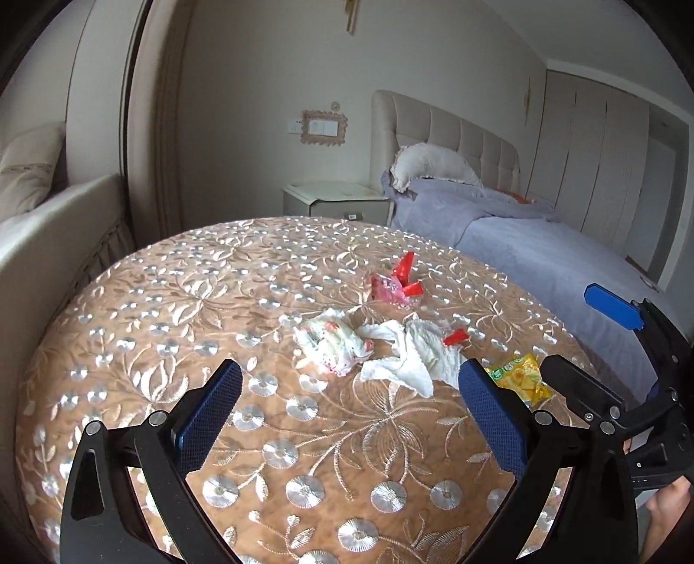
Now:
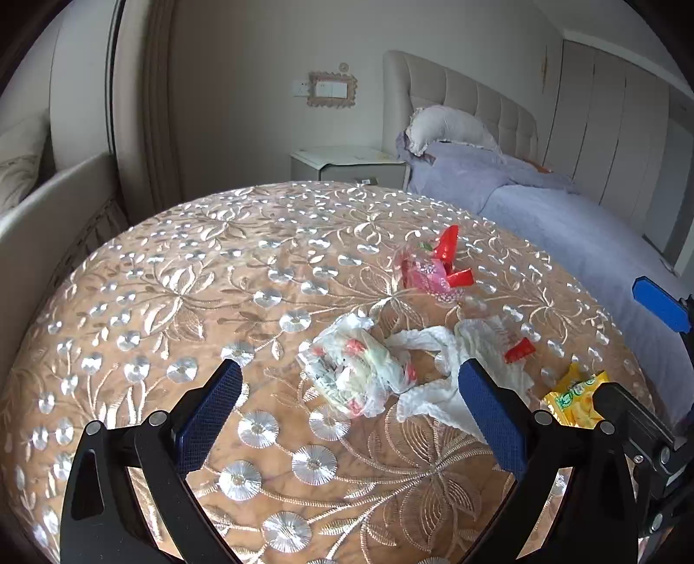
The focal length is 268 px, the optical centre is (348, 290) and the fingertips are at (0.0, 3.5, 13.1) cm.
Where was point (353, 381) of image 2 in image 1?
[329, 347]
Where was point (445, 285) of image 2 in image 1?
[404, 297]
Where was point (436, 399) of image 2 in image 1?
[389, 368]
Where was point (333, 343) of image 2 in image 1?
[317, 323]
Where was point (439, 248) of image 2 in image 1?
[398, 269]
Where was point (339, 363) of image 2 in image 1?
[320, 336]
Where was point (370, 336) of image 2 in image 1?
[342, 322]
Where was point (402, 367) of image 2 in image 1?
[362, 340]
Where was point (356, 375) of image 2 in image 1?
[331, 343]
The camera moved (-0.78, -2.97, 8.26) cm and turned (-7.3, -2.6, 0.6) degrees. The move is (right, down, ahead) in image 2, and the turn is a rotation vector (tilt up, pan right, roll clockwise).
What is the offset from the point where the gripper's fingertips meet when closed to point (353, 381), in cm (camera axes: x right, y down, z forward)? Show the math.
Match in image 1: (329, 347)
Lens distortion: small
With the camera's turn undone = (329, 347) rotated by (7.3, 2.6, -0.6) degrees = (342, 312)
Shift in y = 312 − 381 = -69 px
Pixels from centre = 312 − 290 = 22 px
Depth = (focal length × move down − pixels from centre × move ahead) ÷ shift = (268 × (-2.97) − 22 × 8.26) ÷ (-69) = (-795.96 − 181.72) ÷ (-69) = -977.68 ÷ (-69) = 14.2 cm
Right of the camera ≈ 0.3 cm
Down from the camera ≈ 5.0 cm
From the fingertips = (right, down, depth) − fingertips = (0.3, 5.0, 14.2) − (0.0, 3.5, 13.1) = (0.3, 1.5, 1.1) cm
Between the fingers? maybe
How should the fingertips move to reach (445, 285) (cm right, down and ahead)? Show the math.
Match in image 1: (404, 297)
Lens distortion: too large to triangulate
Depth ≈ 23.1 cm
Right of the camera ≈ 8.7 cm
Down from the camera ≈ -0.5 cm
From the fingertips = (right, down, depth) − fingertips = (8.7, -0.5, 23.1) − (0.0, 3.5, 13.1) = (8.7, -4.0, 10.0) cm
Between the fingers? no
